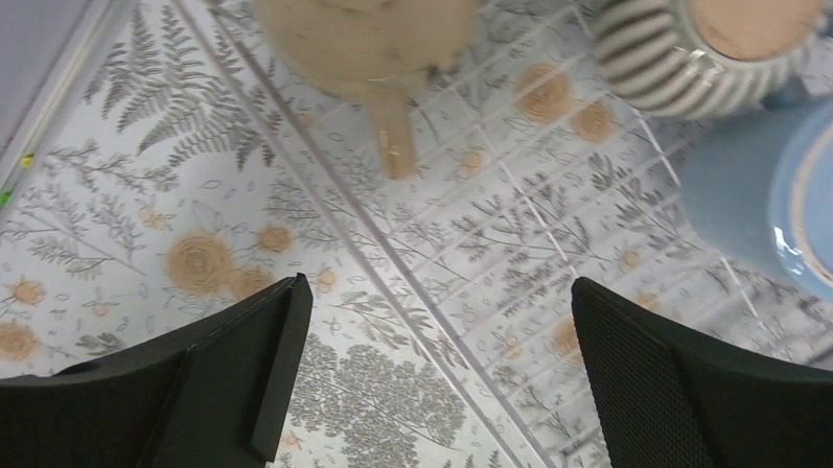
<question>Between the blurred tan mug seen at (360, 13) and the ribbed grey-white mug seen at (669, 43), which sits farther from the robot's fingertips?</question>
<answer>the ribbed grey-white mug</answer>
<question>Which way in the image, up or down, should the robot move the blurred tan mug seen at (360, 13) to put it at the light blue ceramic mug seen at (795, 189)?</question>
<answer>down</answer>
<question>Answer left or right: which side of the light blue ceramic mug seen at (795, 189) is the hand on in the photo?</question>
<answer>left</answer>
